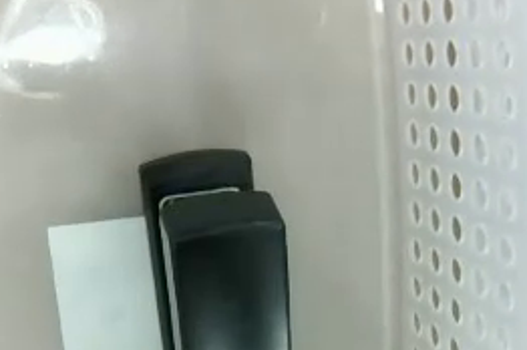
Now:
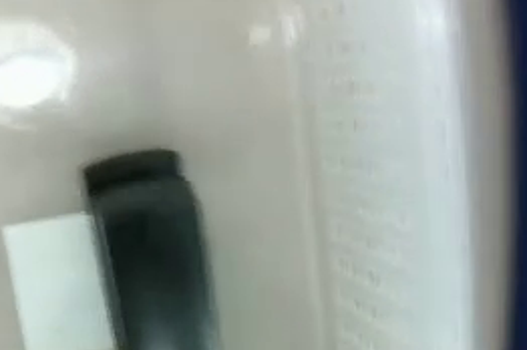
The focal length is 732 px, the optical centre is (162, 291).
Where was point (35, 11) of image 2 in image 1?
out of view
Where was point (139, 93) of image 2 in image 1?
[205, 85]
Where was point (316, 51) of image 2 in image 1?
[405, 51]
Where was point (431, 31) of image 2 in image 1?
out of view
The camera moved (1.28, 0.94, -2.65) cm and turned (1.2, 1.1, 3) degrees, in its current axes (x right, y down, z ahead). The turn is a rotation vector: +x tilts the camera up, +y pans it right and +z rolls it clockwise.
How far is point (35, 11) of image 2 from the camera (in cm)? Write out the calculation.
Same point in image 1: out of view, so can't triangulate
Depth by eye: about 22.3 cm
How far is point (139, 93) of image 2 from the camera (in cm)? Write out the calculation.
Same point in image 1: (205, 85)
Lens distortion: small
Without the rotation = (205, 85) rotated by (-1.2, -1.1, -3) degrees = (180, 100)
Shift in x = 180 - 139 = 41 px
Pixels from centre = 180 - 162 = 18 px
Depth = (focal length * move right - pixels from centre * move ahead) / shift = (732 * 1.28 - 18 * (-2.65)) / 41 = (936.96 - (-47.7)) / 41 = 984.66 / 41 = 24.0 cm
